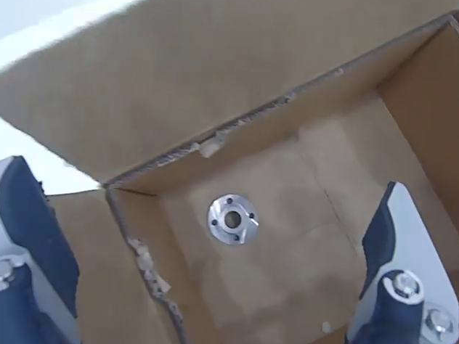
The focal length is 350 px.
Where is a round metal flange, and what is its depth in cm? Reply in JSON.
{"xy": [232, 216], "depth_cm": 39.4}
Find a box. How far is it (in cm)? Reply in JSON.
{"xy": [319, 67], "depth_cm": 24.2}
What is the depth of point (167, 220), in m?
0.391
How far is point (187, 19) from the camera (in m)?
0.159
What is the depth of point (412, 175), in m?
0.391
